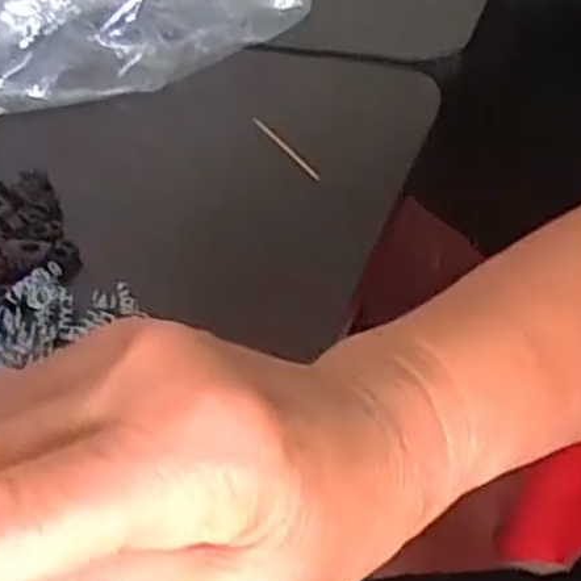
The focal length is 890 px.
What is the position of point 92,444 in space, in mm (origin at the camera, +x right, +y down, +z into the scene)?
(-38, 30, 172)

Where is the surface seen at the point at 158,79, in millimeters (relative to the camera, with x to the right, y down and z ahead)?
(-72, -115, 475)

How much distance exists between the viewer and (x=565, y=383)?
26.8cm

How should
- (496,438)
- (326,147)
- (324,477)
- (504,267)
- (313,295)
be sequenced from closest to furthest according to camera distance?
(324,477) < (496,438) < (504,267) < (326,147) < (313,295)

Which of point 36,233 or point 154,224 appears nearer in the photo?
point 36,233

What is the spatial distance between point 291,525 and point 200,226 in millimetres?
368

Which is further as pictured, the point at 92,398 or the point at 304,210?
the point at 304,210

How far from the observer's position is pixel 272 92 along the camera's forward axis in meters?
0.483

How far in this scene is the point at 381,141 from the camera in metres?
0.492

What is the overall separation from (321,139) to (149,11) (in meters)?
0.118

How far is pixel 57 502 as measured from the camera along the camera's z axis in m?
0.164

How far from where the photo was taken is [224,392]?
176mm

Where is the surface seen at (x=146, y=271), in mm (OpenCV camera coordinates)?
(-90, -12, 549)

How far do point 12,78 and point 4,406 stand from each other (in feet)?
1.044

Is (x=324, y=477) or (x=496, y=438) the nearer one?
(x=324, y=477)

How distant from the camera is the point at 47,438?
7.06 inches

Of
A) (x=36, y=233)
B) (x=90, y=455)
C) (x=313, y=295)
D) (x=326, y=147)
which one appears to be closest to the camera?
(x=90, y=455)

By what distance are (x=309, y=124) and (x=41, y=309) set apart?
210 mm

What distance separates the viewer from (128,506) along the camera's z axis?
168mm

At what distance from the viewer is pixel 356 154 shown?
50.1 cm

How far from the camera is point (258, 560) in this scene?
18.4cm

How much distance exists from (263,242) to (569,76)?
396mm
